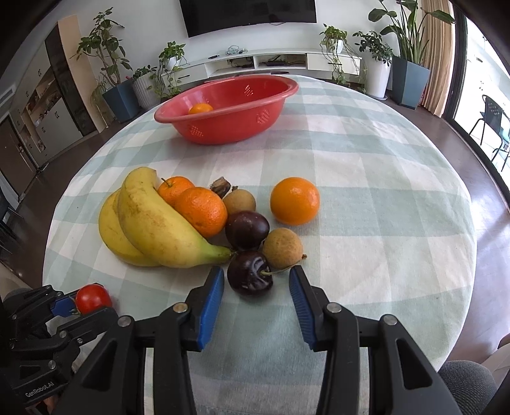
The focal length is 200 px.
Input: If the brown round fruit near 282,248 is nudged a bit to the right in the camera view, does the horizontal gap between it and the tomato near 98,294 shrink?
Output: no
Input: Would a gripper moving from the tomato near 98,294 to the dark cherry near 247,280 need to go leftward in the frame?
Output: no
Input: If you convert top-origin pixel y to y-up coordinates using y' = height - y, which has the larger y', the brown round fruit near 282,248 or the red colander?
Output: the red colander
